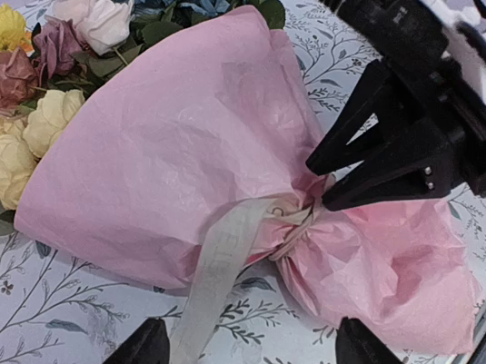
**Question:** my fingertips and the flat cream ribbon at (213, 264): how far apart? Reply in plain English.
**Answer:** The gap between the jaw tips and the flat cream ribbon at (213, 264) is about 2.8in.

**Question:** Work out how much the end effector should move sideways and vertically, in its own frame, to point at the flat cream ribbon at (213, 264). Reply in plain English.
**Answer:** Aligning the claw with the flat cream ribbon at (213, 264) in the gripper's own frame takes 0.8in to the left and 1.0in down.

